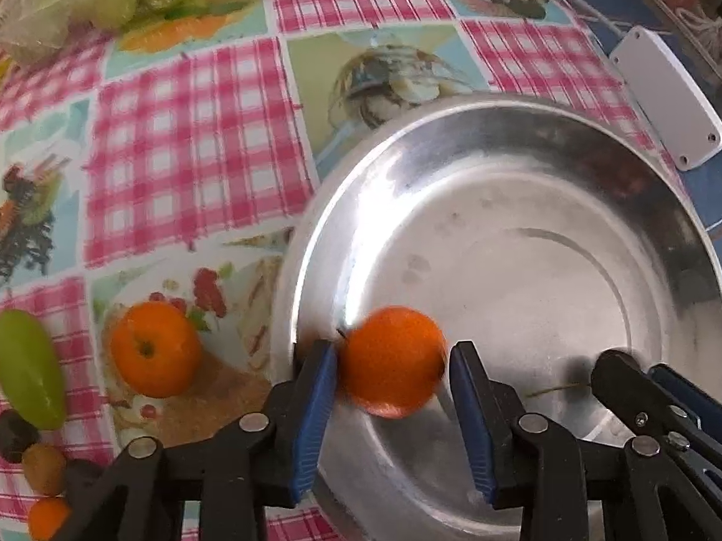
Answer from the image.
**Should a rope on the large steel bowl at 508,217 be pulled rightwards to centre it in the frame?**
no

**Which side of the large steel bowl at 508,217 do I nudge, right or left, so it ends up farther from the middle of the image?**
left

